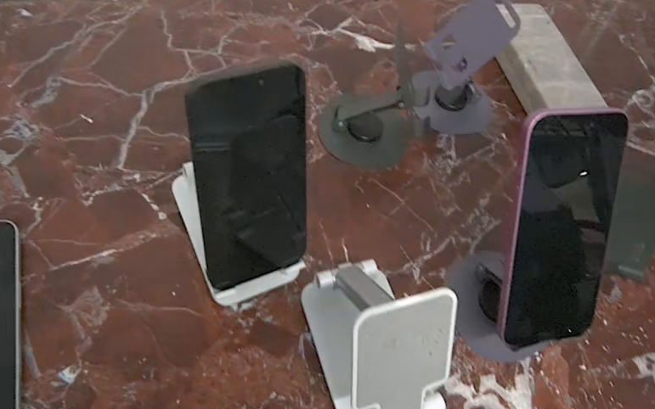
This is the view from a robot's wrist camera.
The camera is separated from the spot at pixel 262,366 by 38.6 cm.
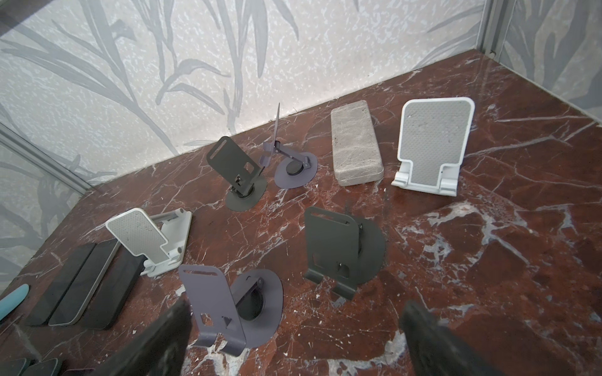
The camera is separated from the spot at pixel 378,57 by 47.1 cm.
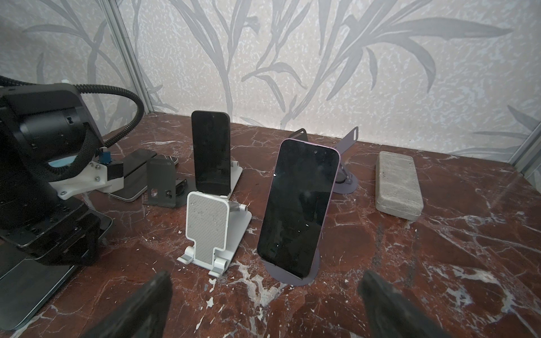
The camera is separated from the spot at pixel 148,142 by 57.6 cm.
